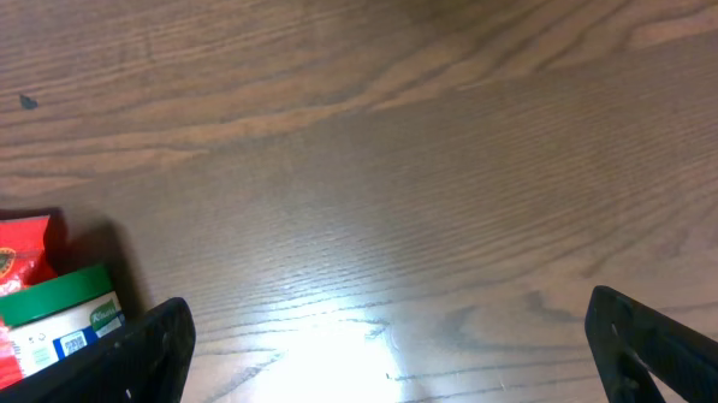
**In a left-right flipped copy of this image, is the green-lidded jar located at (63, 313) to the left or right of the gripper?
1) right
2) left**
1) right

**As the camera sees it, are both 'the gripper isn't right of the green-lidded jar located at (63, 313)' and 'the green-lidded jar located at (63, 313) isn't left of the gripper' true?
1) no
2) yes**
1) no

